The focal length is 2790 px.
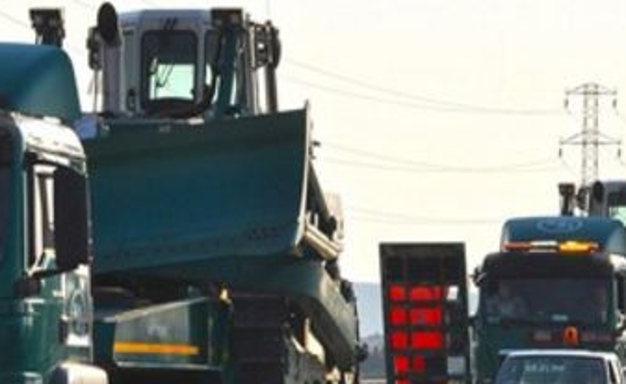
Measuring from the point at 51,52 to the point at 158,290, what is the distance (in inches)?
142

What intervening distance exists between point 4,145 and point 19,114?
625 mm

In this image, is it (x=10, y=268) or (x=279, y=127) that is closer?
(x=10, y=268)

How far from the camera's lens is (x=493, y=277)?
42.1 m

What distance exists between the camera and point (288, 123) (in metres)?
22.9

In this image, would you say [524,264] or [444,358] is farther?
[524,264]

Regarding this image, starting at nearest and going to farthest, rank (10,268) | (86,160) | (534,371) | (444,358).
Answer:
1. (10,268)
2. (86,160)
3. (444,358)
4. (534,371)

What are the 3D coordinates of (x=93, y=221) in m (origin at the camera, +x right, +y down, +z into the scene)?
(-1.77, 0.24, 22.69)

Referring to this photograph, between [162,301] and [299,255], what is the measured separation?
186 centimetres

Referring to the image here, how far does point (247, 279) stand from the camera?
78.1 feet

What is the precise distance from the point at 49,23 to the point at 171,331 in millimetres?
3510

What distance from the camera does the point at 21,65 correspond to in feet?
65.1

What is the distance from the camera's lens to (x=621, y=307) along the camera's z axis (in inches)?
1649

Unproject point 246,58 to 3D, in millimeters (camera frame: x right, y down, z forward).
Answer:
(-596, -1194, 24996)

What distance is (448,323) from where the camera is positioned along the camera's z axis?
105 ft

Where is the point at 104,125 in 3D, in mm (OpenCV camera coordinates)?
(-1808, -581, 24396)

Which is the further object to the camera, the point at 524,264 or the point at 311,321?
the point at 524,264

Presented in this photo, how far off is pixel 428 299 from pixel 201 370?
30.4 ft

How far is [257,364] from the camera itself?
23.9 meters

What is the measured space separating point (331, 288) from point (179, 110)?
2.30 m

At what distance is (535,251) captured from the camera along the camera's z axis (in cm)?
4189

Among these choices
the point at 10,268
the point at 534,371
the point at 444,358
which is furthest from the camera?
the point at 534,371

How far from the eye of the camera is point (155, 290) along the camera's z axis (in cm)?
2318
